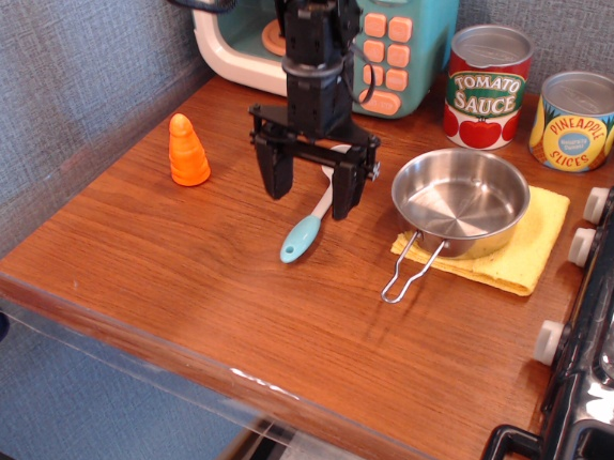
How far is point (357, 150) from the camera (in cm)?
44.2
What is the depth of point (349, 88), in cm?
45.0
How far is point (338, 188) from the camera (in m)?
0.451
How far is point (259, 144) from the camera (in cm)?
46.3
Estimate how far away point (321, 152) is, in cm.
45.3
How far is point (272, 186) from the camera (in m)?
0.483
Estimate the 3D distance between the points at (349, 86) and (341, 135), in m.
0.039
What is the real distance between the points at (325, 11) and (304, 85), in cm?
4.9
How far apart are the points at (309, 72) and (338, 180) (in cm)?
7.7
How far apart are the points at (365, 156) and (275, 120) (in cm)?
6.7
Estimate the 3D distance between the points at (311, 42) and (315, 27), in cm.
1.0
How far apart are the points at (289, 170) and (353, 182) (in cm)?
7.2
